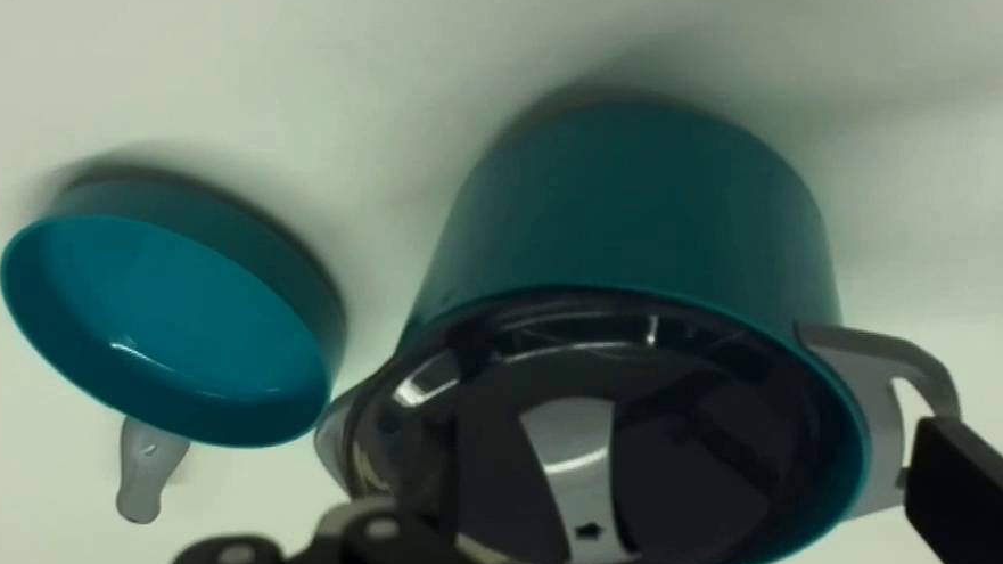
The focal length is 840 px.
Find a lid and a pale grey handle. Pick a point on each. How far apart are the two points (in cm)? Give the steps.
Lid: pixel (606, 430), depth ≈ 17.3 cm
Pale grey handle: pixel (873, 359), depth ≈ 16.3 cm
Gap in the image plane ≈ 5.3 cm
Depth gap = 17.3 − 16.3 = 1.0 cm
Straight-line distance = √(gap in the image plane² + depth gap²) = √(5.3² + 1.0²) = 5.4 cm
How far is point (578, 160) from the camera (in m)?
0.19
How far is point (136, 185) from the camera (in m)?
0.26
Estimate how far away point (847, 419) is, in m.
0.17
